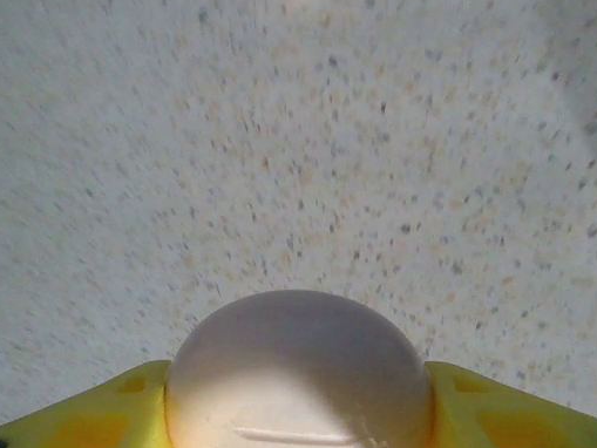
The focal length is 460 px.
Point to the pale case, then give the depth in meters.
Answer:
(300, 386), 0.072 meters

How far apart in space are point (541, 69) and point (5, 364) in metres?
0.346

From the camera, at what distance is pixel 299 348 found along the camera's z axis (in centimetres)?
7.4

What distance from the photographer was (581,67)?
0.152m

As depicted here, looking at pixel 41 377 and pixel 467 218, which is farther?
pixel 41 377

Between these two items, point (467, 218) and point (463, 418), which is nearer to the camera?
point (463, 418)

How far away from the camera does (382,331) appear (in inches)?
3.12

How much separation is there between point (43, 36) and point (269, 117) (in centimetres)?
16.1

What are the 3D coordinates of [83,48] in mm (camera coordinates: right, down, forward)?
(-119, -97, 250)

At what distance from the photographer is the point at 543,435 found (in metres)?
0.070

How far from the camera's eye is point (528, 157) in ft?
0.526

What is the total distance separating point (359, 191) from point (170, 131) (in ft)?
0.336

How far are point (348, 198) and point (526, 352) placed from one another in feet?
0.285

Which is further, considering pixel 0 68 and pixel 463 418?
pixel 0 68

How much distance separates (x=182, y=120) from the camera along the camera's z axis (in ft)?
0.735

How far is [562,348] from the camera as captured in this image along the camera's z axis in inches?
6.29

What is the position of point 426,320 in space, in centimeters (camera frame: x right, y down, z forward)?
(5.0, 3.8, 18.0)

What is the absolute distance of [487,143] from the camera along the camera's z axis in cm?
16.6
